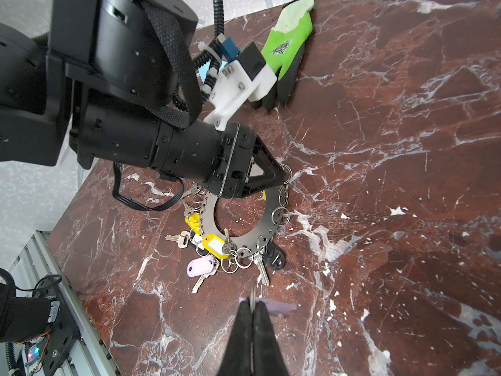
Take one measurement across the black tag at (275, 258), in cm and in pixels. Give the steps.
Physical span ~ 2.7 cm
Endpoints: (266, 249), (283, 266)
Span in pixels = sqrt((283 - 266)**2 + (266 - 249)**2) = 24 px
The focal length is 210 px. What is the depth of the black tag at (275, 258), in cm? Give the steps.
Depth = focal length * physical span / span in pixels = 210 * 2.7 / 24 = 23.6 cm
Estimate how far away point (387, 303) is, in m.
0.191
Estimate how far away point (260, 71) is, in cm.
21.8
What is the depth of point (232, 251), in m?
0.272
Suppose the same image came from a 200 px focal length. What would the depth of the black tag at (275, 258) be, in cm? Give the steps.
Depth = focal length * physical span / span in pixels = 200 * 2.7 / 24 = 22.5 cm
